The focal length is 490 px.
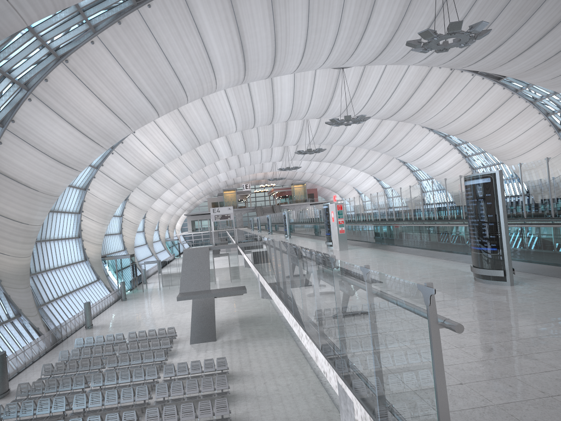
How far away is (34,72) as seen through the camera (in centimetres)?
2319

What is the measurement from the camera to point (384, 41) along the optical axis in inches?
1223

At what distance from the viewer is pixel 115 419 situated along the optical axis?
15286mm

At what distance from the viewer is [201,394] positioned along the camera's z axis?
1751 cm

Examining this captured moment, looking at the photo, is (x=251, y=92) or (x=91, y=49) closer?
(x=91, y=49)

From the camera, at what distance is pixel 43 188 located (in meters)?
28.7

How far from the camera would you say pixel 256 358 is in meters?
22.8

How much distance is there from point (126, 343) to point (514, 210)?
65.2 feet

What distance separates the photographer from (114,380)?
1955 cm

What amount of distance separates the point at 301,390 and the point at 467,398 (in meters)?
15.4

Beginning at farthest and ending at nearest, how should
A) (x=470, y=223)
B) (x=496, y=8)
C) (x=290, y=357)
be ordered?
(x=496, y=8)
(x=290, y=357)
(x=470, y=223)

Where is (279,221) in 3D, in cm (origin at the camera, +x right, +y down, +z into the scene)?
(-17, 140, 6058)

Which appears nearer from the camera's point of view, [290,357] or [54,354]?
[290,357]

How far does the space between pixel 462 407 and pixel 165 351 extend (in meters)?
22.6

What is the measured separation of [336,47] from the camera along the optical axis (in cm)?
3103

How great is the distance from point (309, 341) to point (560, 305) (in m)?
3.24

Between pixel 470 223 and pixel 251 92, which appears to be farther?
pixel 251 92

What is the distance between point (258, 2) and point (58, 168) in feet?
48.9

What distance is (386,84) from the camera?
46.0 m

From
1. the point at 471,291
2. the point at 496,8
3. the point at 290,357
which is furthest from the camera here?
the point at 496,8

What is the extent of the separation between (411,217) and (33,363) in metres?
21.5

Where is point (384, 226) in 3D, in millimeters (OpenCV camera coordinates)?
(3641, 545, 16949)

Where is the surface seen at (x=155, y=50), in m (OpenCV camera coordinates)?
(-6.66, -8.50, 25.85)
